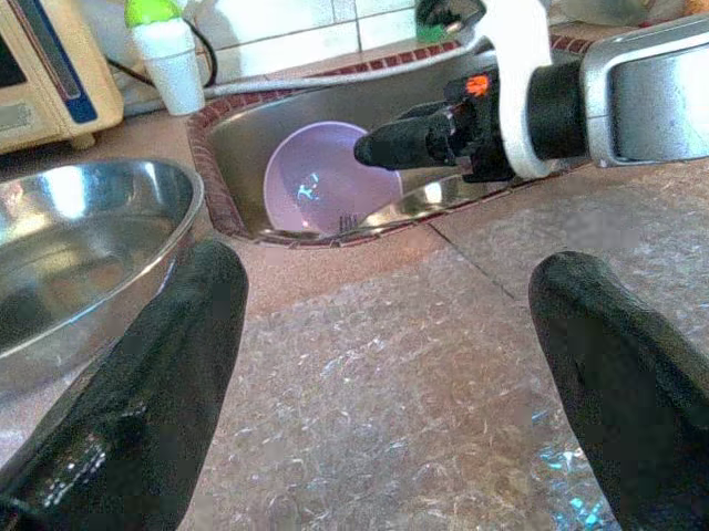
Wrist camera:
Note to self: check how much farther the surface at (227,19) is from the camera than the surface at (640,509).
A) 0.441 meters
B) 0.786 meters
A
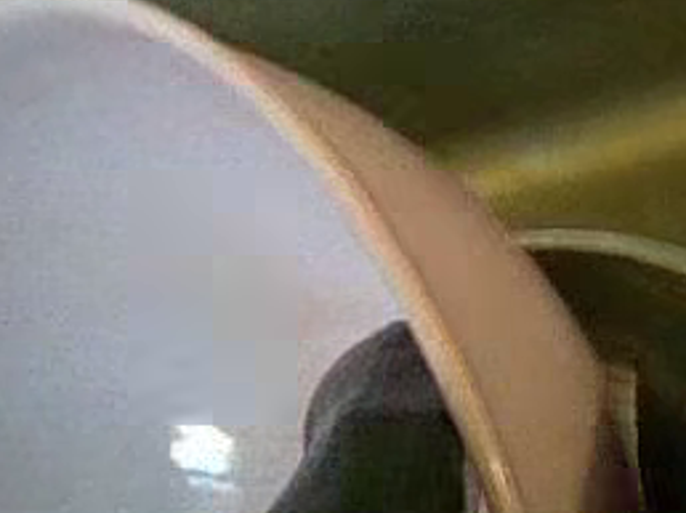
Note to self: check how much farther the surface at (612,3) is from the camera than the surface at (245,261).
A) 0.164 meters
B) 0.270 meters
A
